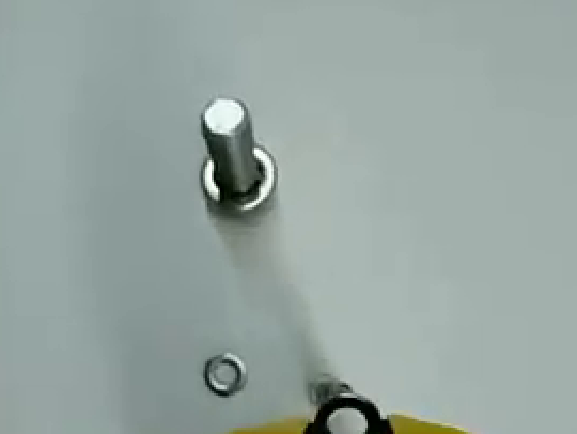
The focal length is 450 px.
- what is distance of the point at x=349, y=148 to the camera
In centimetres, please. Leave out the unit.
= 23.1
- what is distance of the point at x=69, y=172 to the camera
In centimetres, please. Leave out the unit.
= 22.7
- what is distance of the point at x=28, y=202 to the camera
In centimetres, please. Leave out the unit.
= 22.1
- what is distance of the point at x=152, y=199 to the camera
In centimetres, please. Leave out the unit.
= 22.1
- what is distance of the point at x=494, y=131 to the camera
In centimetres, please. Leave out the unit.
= 23.7
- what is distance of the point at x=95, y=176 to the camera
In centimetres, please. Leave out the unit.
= 22.6
